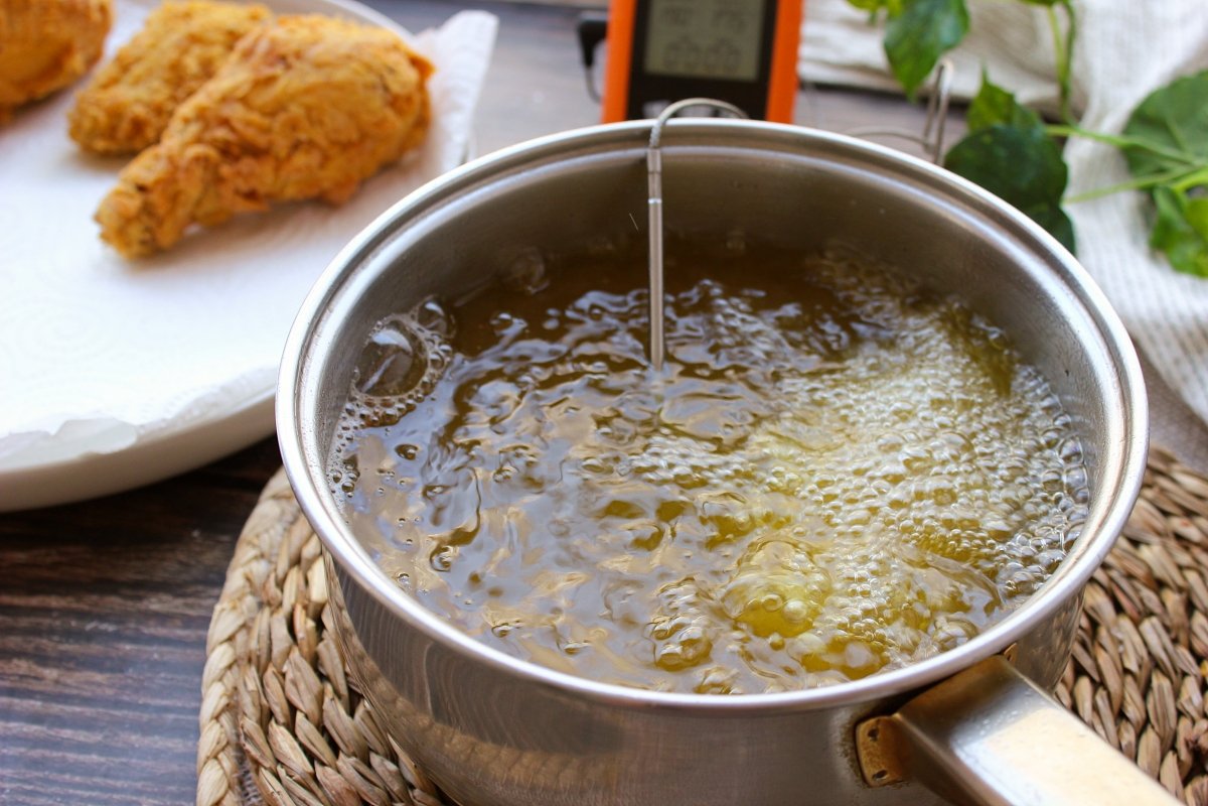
Estimate how far from the lens the green leaf at pixel (1017, 173) is. Measure in inches. A rough figure will do. Digits only.
21
Give the 3D distance separating the green leaf at pixel (1017, 173) and pixel (1072, 477). Measure in inches. A rough figure will do. Digits only.
6
Camera distance of the fried chicken piece at pixel (274, 132)? Measure in inches. A rough figure will do. Digits only.
21
What's the camera depth reading for pixel (717, 377)? Measure in inches. A rough figure will do. Digits only.
17
distance from camera to pixel (427, 128)? Measure in inches. A rough figure will do. Digits only.
23
